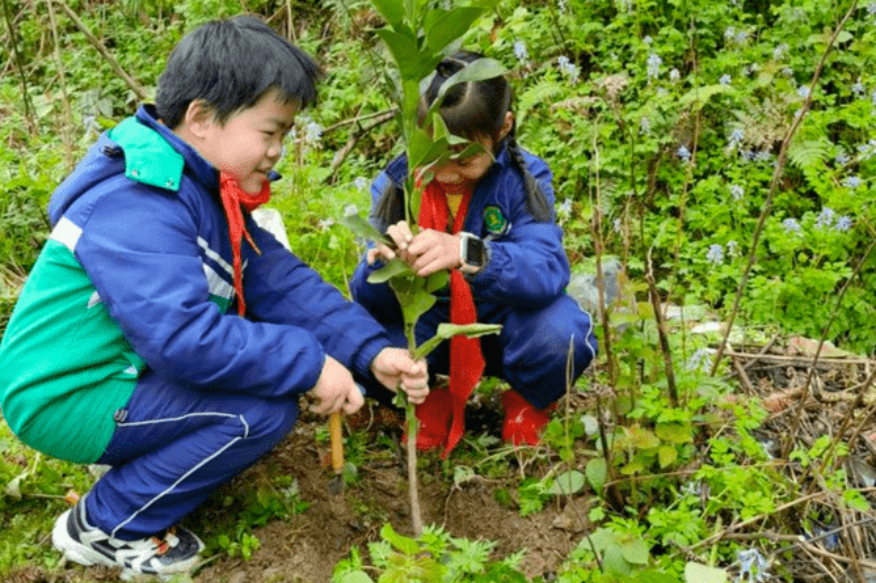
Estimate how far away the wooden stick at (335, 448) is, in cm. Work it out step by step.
Edges: (335, 413), (338, 475)
Actual span: about 17.1 cm
Span in the image = sqrt((338 - 335)^2 + (475 - 413)^2) = 62 px
Focal length: about 940 px
Depth = focal length * actual span / span in the image = 940 * 17.1 / 62 = 259.3 cm
